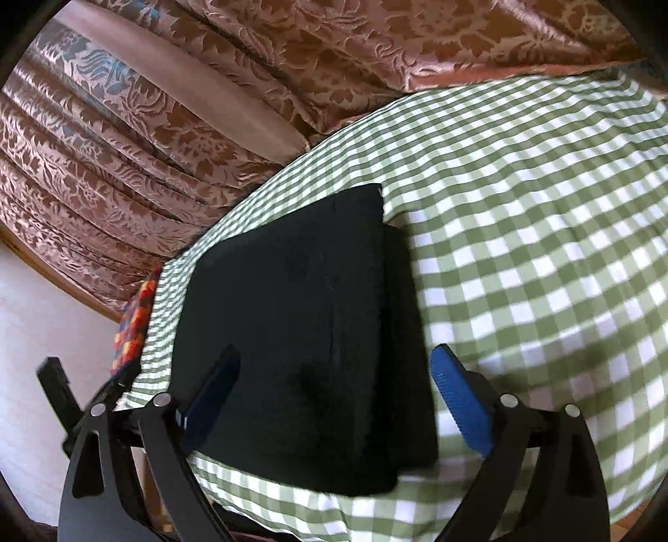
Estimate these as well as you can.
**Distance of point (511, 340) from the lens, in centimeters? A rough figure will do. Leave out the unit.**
13

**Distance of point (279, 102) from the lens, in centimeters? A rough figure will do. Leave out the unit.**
36

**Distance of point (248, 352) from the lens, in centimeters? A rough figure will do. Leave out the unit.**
18

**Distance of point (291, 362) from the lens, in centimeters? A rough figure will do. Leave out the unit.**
16

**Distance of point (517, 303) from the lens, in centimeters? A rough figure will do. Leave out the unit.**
13

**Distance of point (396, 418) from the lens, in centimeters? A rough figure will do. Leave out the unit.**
13

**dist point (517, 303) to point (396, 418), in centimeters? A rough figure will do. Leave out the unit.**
11

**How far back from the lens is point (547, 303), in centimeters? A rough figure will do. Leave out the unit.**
12

